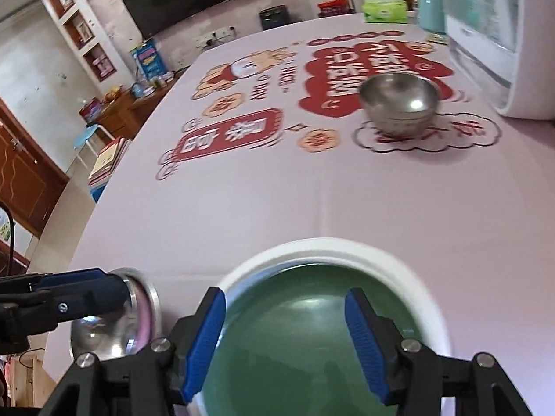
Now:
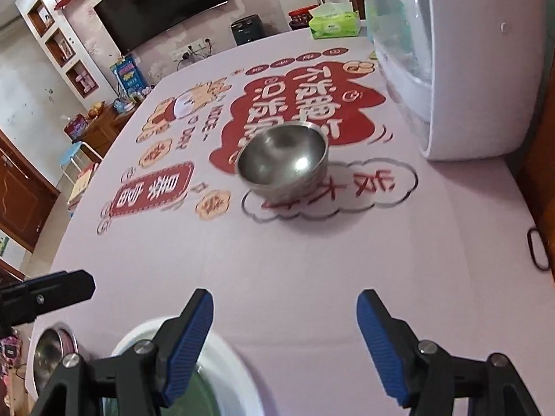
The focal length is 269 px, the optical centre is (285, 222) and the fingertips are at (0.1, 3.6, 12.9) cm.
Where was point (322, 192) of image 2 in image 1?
[430, 132]
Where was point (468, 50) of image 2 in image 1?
[541, 36]
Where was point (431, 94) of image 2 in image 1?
[515, 65]
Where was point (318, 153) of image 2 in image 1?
[431, 97]
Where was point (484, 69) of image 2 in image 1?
[549, 51]
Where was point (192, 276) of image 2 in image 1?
[319, 199]
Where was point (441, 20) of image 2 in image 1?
[528, 12]
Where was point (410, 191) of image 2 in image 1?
[497, 137]
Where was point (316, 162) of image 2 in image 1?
[430, 103]
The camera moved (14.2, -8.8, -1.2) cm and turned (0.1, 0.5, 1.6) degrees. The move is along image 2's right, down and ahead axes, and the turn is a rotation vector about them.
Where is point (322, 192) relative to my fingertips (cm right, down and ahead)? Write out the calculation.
Same point in image 1: (430, 132)
Lens distortion: too large to triangulate
Depth ~ 31.8 cm
Right of the camera = (x - centre x) * depth / focal length = (322 - 285) * 31.8 / 269 = 4.4 cm
Down from the camera = (y - centre y) * depth / focal length = (192 - 222) * 31.8 / 269 = -3.5 cm
From the fingertips = (right, down, depth) - fingertips = (4.4, -3.5, 31.8) - (0.1, 3.6, 12.9) = (4.3, -7.1, 18.9) cm
Between the fingers? no
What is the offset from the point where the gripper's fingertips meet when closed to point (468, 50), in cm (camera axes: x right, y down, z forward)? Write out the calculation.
Same point in image 1: (541, 36)
Lens distortion: too large to triangulate
Depth ~ 15.0 cm
Right of the camera ~ 15.3 cm
Down from the camera ~ -14.5 cm
From the fingertips = (right, down, depth) - fingertips = (15.3, -14.5, 15.0) - (0.1, 3.6, 12.9) = (15.2, -18.1, 2.1) cm
Between the fingers? no
